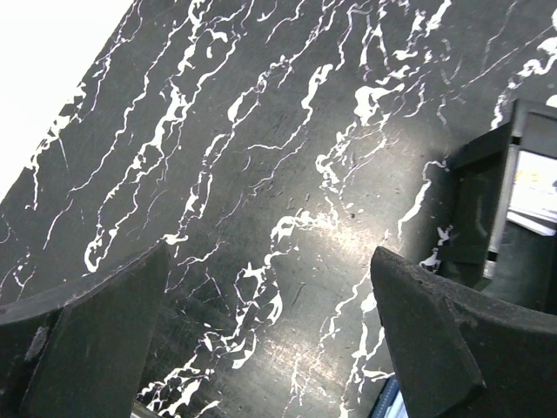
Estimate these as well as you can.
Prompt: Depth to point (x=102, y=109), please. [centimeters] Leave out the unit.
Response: 33.6

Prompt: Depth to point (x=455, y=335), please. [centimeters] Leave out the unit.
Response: 8.0

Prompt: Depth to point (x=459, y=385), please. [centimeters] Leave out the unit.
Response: 7.8

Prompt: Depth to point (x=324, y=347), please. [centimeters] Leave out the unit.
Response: 31.4

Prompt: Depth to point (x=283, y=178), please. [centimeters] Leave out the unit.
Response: 32.9

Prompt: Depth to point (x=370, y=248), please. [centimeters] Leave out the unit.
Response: 32.3

